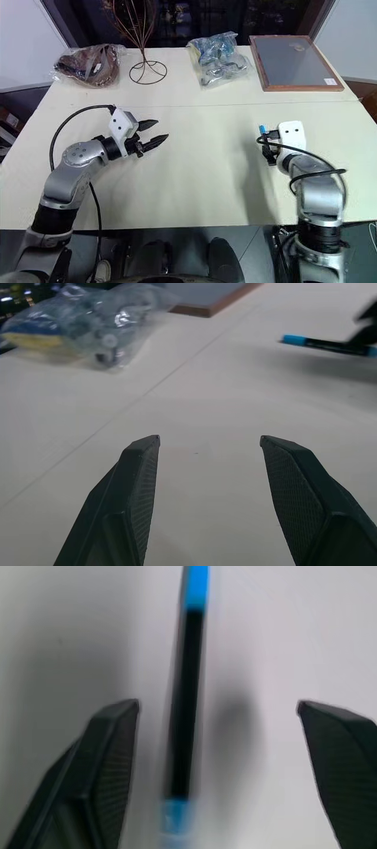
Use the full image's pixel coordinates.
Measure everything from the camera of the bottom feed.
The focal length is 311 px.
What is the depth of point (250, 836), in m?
0.12
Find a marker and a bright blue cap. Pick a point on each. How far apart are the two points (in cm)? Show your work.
Marker: pixel (186, 699), depth ≈ 13.2 cm
Bright blue cap: pixel (196, 578), depth ≈ 15.1 cm
Offset across the image ≈ 5.9 cm
Depth offset = 15.1 - 13.2 = 1.9 cm
Straight-line distance = √(offset across the image² + depth offset²) = √(5.9² + 1.9²) = 6.2 cm
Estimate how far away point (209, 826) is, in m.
0.12
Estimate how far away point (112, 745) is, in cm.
7.0
